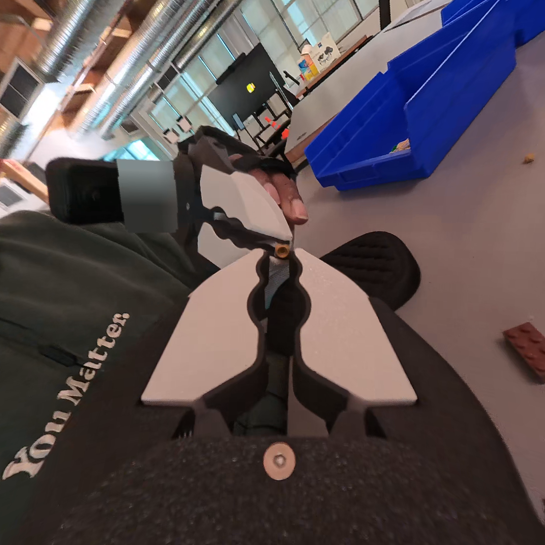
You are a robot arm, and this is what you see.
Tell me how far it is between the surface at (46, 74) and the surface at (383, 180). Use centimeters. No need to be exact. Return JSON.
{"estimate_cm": 450}
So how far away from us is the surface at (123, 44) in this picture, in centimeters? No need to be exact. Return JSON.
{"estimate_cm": 485}
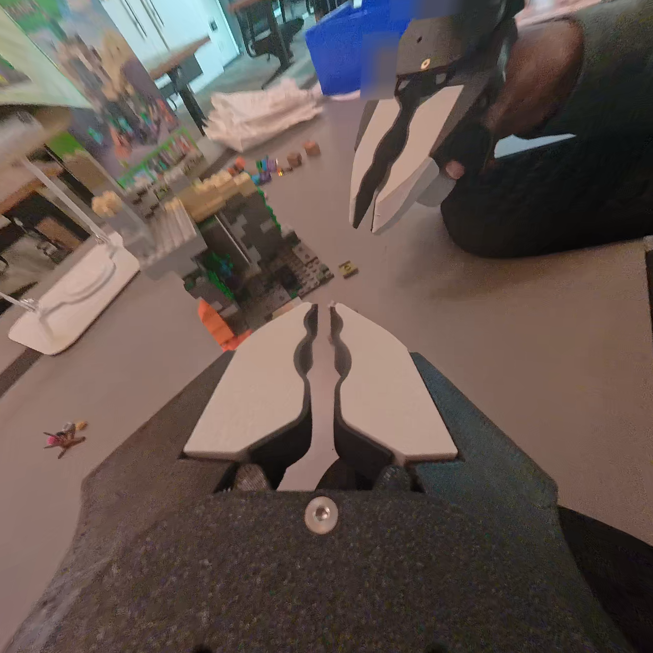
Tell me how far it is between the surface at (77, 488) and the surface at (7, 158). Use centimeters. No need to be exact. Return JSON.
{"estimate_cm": 36}
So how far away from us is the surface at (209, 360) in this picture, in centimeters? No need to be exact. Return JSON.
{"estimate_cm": 26}
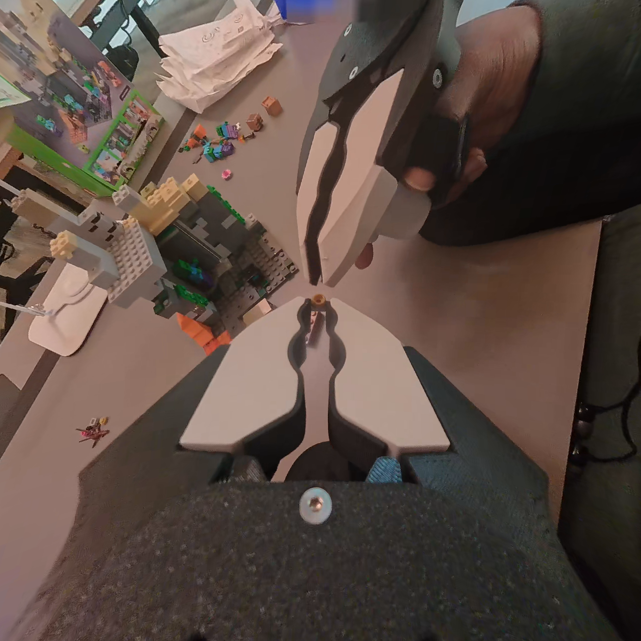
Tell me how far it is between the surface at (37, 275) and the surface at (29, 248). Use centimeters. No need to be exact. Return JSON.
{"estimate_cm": 95}
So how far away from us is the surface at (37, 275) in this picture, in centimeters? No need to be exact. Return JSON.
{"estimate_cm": 180}
